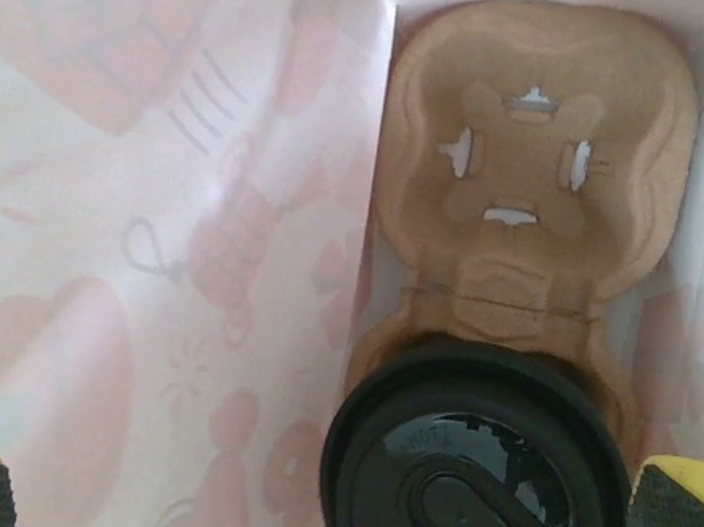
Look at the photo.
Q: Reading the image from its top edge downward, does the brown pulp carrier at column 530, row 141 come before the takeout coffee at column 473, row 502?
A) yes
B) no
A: A
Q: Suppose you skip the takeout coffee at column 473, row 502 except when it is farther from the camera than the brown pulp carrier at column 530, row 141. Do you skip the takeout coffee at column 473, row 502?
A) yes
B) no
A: A
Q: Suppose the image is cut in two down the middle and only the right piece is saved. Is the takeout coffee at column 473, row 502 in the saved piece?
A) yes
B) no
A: A
